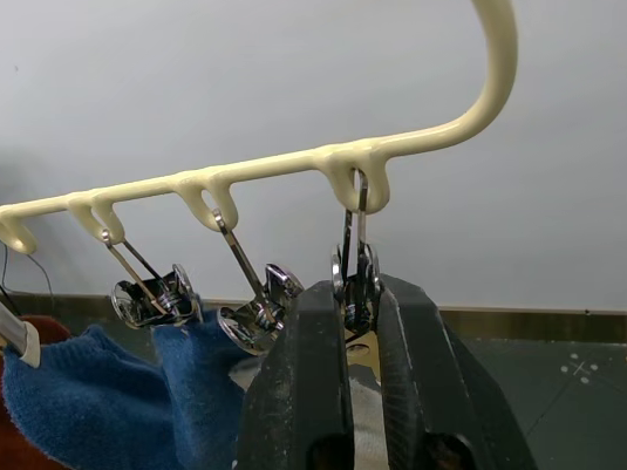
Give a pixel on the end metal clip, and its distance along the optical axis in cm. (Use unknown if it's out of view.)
(359,274), 10.3cm
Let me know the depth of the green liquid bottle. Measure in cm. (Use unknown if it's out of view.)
unknown
